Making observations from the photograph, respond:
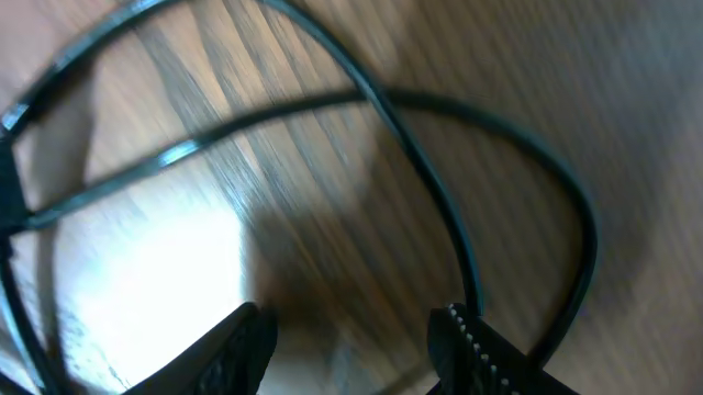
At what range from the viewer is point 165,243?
96 mm

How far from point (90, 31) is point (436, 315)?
4.66 inches

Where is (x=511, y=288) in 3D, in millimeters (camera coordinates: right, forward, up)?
(47, 106, -27)

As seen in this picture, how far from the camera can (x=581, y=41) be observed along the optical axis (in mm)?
102

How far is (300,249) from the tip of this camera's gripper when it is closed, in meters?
0.024

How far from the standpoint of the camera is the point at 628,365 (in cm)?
11.2

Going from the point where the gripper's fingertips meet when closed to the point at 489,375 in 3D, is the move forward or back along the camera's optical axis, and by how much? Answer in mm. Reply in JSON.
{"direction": "back", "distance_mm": 26}

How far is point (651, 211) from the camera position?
0.109 metres

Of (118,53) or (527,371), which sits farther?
(118,53)

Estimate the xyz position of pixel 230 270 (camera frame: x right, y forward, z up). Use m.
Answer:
(-0.034, 0.098, -0.020)

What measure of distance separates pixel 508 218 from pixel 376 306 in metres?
0.046

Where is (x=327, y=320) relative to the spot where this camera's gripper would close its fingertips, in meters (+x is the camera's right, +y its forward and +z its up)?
(-0.006, 0.007, -0.001)

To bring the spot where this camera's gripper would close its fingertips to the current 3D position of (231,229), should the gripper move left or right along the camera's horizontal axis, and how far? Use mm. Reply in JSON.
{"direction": "left", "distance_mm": 32}

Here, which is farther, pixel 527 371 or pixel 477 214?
pixel 477 214

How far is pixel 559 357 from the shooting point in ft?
0.360

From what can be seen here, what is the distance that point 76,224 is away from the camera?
0.307ft

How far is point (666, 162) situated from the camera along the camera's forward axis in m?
0.108

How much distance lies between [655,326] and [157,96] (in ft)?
0.535

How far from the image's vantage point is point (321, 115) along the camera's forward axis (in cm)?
9.7

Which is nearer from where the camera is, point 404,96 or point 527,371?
point 527,371

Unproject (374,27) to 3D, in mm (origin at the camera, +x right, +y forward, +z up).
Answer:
(5, 97, 46)

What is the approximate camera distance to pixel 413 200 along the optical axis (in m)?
0.101

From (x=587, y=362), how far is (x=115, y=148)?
151 millimetres

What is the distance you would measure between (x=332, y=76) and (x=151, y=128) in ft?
0.164

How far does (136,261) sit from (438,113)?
3.63 inches
